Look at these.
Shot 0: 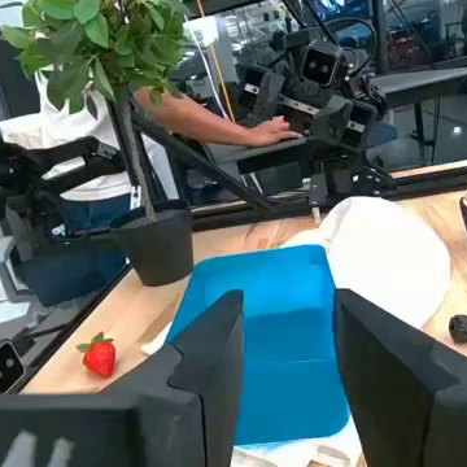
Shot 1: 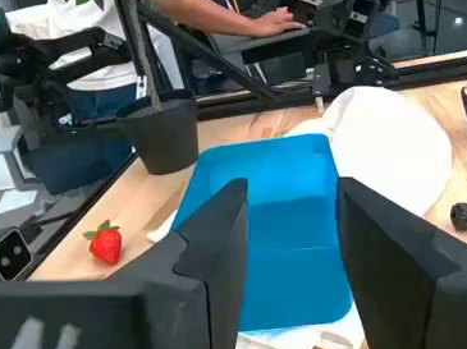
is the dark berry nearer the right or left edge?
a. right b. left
a. right
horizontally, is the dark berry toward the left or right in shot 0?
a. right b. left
a. right
